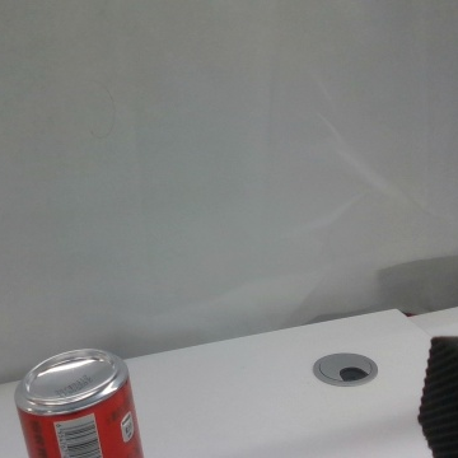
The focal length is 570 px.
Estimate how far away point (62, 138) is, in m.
0.568
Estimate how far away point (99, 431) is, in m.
0.269
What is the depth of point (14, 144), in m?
0.560
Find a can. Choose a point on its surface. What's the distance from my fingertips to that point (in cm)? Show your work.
Where the fingertips would meet: pixel (195, 386), depth ≈ 11.9 cm
Can: pixel (73, 392), depth ≈ 27.2 cm
Forward = object depth − fingertip depth = 27.2 − 11.9 = 15.3 cm
Right of the fingertips ≈ -4.8 cm
Down from the fingertips ≈ 4.4 cm
Straight-line distance = √(forward² + right² + down²) = √(15.3² + (-4.8)² + 4.4²) = 16.6 cm
